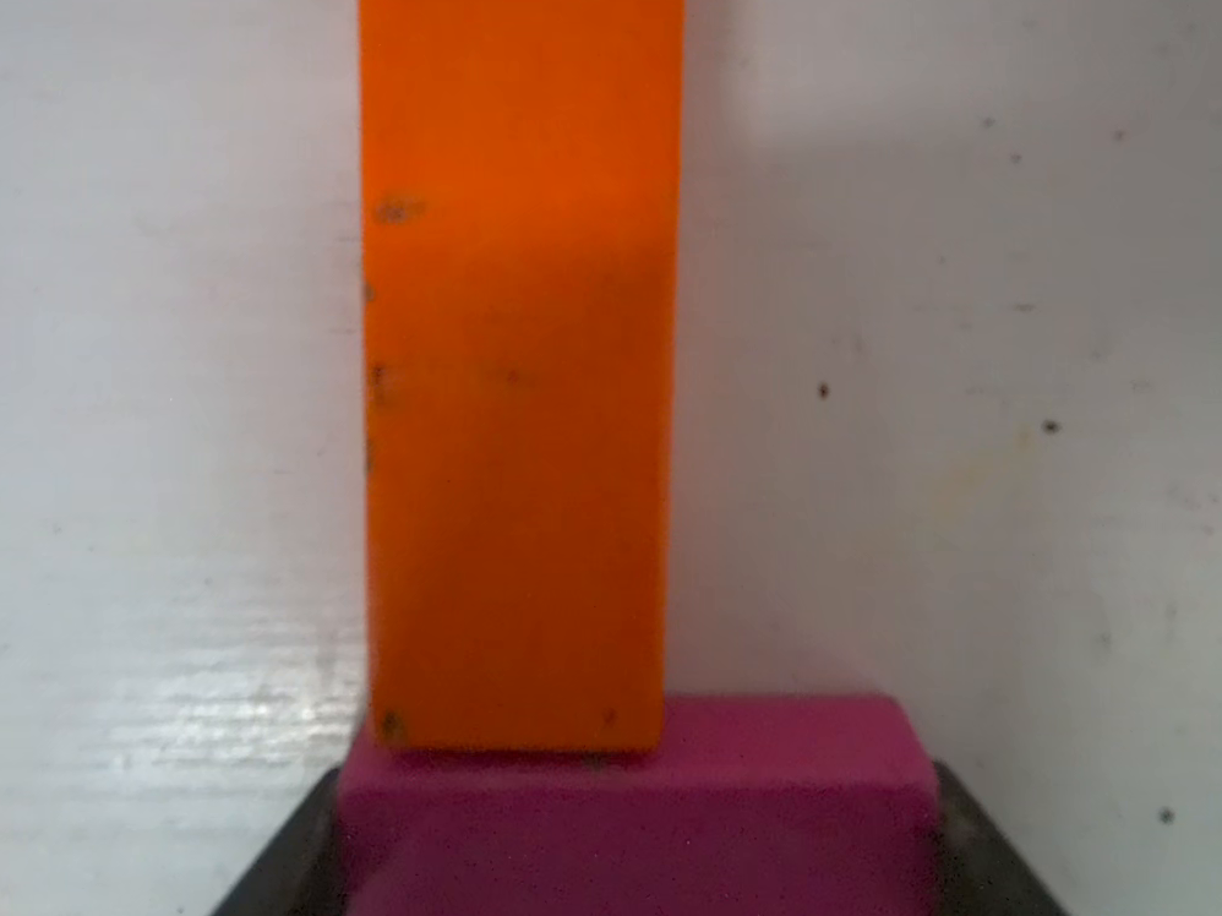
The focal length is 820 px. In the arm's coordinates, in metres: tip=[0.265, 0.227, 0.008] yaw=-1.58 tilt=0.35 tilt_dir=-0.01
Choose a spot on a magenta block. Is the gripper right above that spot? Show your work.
Magenta block: at (698, 888)
Where the gripper would land: (623, 810)
Offset right in the picture ~ 0.007 m
Offset up in the picture ~ 0.003 m
Picture right, in the arm's axes = (cos(yaw), sin(yaw)) = (cos(-1.58), sin(-1.58)) = (-0.009, -1.000)
Picture up, in the arm's axes = (-sin(yaw), cos(yaw)) = (1.000, -0.009)
Move = offset right * picture right + offset up * picture up = 0.007 * (-0.009, -1.000) + 0.003 * (1.000, -0.009) = (0.003, -0.007) m
New position = tip + move = (0.265, 0.227) + (0.003, -0.007) = (0.268, 0.220) m
Distance to move = sqrt(0.003**2 + (-0.007)**2) = 0.008 m
Lined up (within 0.02 m)? 0.008 < 0.02, so yes
